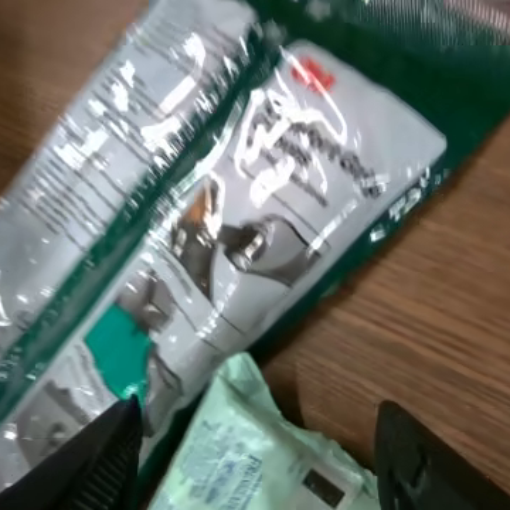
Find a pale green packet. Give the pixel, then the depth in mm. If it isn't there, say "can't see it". 250,454, 134mm
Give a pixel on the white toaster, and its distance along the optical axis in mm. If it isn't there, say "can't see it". can't see it
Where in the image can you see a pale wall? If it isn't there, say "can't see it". can't see it
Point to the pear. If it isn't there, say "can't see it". can't see it
